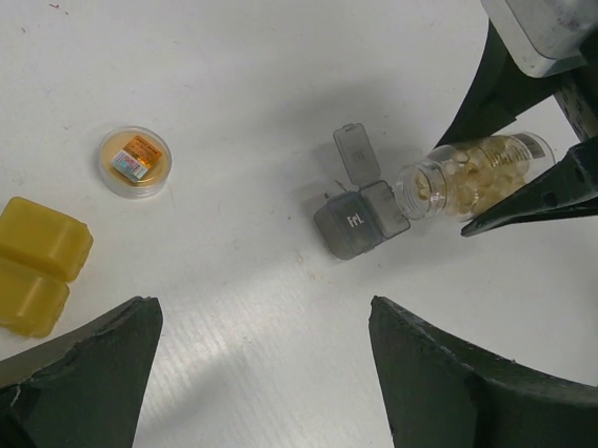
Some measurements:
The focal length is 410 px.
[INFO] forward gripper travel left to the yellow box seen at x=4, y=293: 0.017 m
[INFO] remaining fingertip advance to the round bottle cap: 0.104 m
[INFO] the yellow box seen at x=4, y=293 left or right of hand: Left
